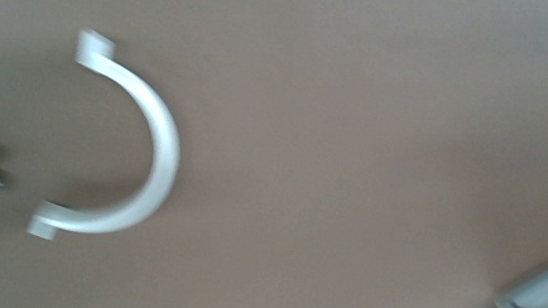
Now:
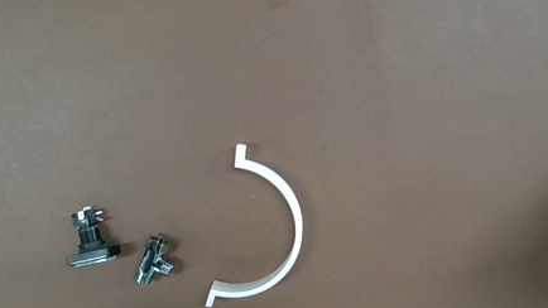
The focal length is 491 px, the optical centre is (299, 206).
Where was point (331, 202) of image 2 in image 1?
[211, 131]
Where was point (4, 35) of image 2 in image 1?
out of view
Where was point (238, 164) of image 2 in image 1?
[90, 63]
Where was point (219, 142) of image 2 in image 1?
[69, 29]
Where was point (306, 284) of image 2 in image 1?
[168, 222]
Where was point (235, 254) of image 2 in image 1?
[80, 176]
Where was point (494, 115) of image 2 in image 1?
[424, 60]
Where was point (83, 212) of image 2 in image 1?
out of view
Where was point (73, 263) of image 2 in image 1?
out of view
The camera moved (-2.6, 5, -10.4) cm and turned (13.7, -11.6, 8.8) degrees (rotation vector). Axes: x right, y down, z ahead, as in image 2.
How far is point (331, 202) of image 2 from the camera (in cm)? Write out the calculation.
In image 1: (211, 131)
Lens distortion: small
Without the rotation = (211, 131) rotated by (-13.7, 11.6, -8.8) degrees = (310, 256)
Disparity in y = 256 - 202 = 54 px
Pixels from centre = 256 - 206 = 50 px
Depth = (focal length * move down - pixels from centre * move ahead) / disparity = (491 * 5 - 50 * (-10.4)) / 54 = (2455 - (-520)) / 54 = 2975 / 54 = 55.1 cm
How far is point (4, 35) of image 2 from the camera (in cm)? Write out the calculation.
In image 1: out of view, so can't triangulate
Depth ~ 53.2 cm
